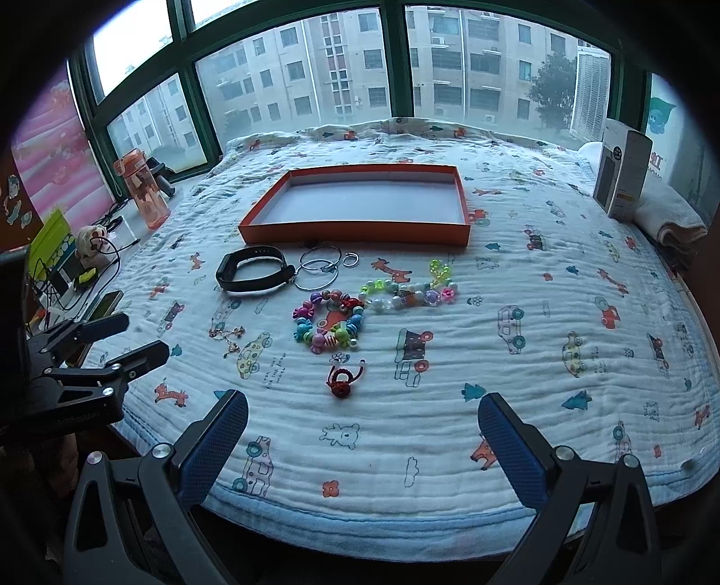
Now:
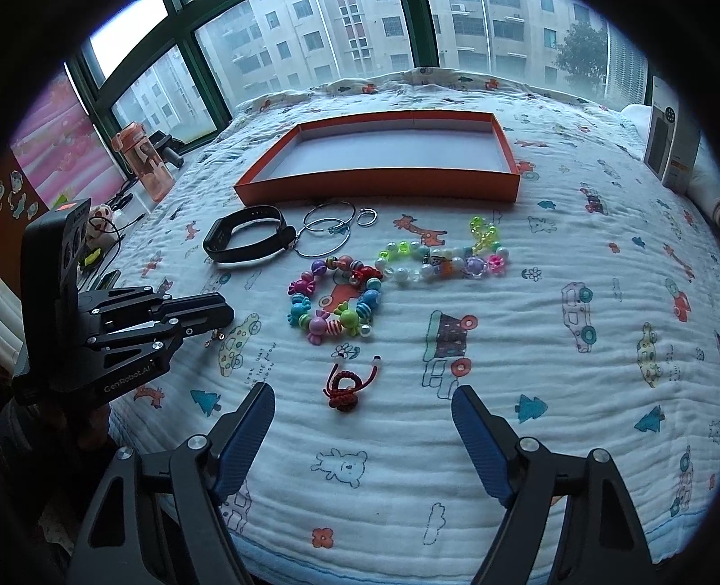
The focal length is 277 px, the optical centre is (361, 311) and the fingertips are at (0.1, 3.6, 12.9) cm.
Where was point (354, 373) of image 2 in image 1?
[348, 370]
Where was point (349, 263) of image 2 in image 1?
[340, 296]
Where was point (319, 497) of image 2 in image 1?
[327, 458]
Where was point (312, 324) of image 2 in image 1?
[315, 338]
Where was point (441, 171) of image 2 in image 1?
[408, 224]
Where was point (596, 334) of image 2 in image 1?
[526, 341]
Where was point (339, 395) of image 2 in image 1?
[338, 385]
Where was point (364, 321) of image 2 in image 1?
[352, 337]
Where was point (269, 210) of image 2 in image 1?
[270, 250]
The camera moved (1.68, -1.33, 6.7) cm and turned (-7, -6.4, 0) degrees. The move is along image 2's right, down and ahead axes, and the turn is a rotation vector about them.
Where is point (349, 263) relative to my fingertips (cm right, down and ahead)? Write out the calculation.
Match in image 1: (340, 296)
Lens distortion: small
Without the rotation = (340, 296) rotated by (7, 6.4, 0) degrees = (371, 262)
Parallax in x = 371 − 349 = 22 px
Pixels from centre = 371 − 361 = 10 px
Depth = (focal length × move right − pixels from centre × move ahead) ÷ parallax = (277 × 1.68 − 10 × 6.7) ÷ 22 = (465.36 − 67) ÷ 22 = 398.36 ÷ 22 = 18.1 cm
Right of the camera = (x − centre x) × depth ÷ focal length = (349 − 361) × 18.1 ÷ 277 = -0.8 cm
Down from the camera = (y − centre y) × depth ÷ focal length = (263 − 311) × 18.1 ÷ 277 = -3.1 cm
Offset = (right, down, depth) − fingertips = (-0.8, -3.1, 18.1) − (0.1, 3.6, 12.9) = (-0.9, -6.7, 5.2) cm
Between the fingers? no
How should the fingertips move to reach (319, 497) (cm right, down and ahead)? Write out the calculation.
Match in image 1: (327, 458)
Lens distortion: too large to triangulate
Estimated depth ≈ 11.3 cm
Right of the camera ≈ -2.1 cm
Down from the camera ≈ 9.2 cm
Offset = (right, down, depth) − fingertips = (-2.1, 9.2, 11.3) − (0.1, 3.6, 12.9) = (-2.2, 5.6, -1.6) cm
Between the fingers? no
